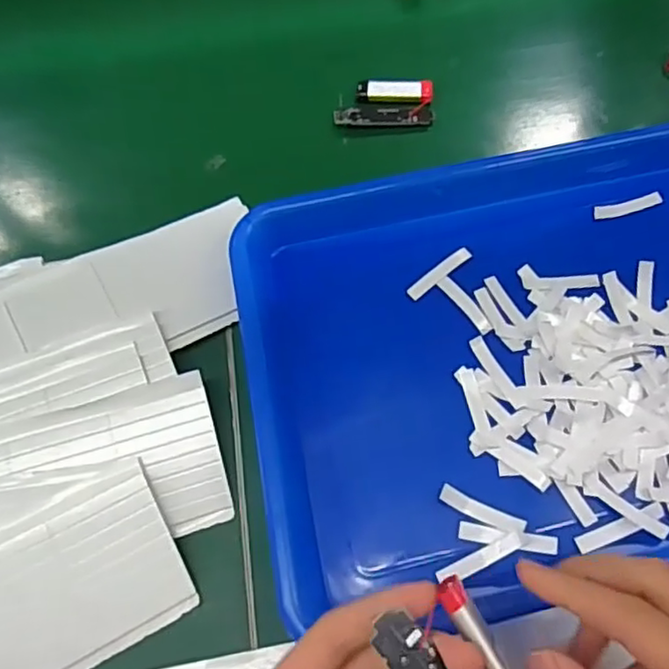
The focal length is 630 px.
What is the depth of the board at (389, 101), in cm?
45.6
